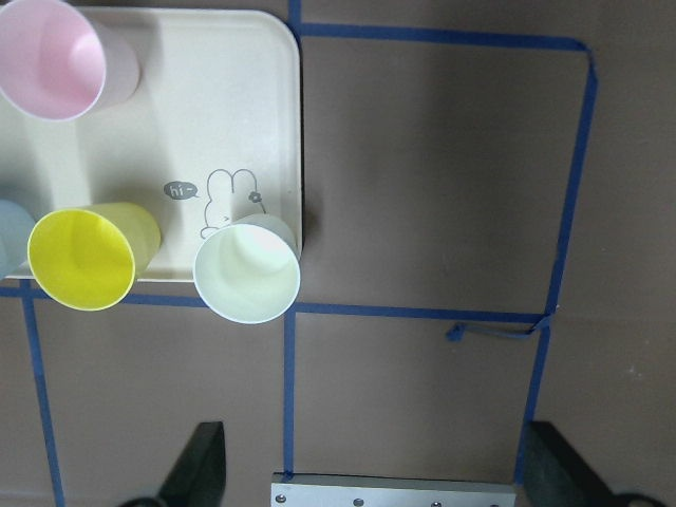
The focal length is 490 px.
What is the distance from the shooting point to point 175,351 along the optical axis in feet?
1.530

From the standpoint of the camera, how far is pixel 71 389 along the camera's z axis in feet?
1.569

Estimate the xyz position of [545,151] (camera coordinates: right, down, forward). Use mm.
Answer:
(171, -87, 408)

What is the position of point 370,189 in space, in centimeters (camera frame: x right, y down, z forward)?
(2.5, -5.6, 41.9)

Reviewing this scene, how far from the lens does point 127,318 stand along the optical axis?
17.93 inches

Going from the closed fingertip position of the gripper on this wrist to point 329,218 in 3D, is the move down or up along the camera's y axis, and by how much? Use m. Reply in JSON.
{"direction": "up", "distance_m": 0.090}

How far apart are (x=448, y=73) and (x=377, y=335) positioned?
237mm

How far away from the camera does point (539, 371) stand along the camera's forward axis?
473mm

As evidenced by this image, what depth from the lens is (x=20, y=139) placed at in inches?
15.81

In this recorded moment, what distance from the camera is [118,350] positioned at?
0.465m

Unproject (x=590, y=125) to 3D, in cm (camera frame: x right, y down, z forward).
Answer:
(20.6, -10.7, 40.2)

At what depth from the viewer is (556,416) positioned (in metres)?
0.489

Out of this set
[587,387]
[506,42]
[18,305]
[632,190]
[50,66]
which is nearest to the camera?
[50,66]

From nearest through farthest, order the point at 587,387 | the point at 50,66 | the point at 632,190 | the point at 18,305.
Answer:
the point at 50,66
the point at 632,190
the point at 18,305
the point at 587,387

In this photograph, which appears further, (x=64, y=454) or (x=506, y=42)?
(x=64, y=454)

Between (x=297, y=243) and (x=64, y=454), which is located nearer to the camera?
(x=297, y=243)

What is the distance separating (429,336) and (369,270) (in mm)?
87

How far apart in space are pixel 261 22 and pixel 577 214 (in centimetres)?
30.6

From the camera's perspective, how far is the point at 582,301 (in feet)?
1.478

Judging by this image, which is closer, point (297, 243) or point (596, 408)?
point (297, 243)

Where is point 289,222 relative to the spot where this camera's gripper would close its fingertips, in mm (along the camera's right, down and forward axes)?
(-56, -86, 264)

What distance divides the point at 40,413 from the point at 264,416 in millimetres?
222

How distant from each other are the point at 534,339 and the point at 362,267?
0.585 ft

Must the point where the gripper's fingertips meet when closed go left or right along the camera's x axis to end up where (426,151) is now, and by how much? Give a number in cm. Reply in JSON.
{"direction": "right", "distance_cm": 5.9}

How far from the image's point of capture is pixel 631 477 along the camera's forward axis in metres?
0.512

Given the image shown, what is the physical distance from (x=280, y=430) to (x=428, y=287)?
0.208 metres

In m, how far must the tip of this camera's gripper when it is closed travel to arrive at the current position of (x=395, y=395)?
0.333
